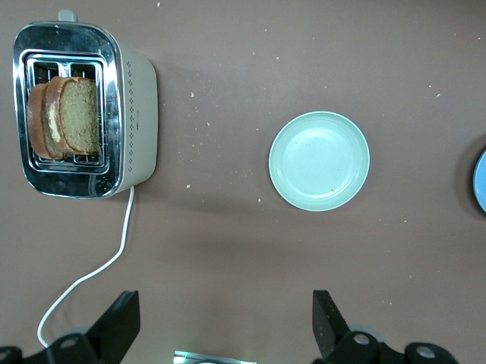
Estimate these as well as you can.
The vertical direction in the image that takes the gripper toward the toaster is up.
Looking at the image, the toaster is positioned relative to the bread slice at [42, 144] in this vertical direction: up.
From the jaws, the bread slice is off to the left as seen in the photo.
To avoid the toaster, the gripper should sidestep right.
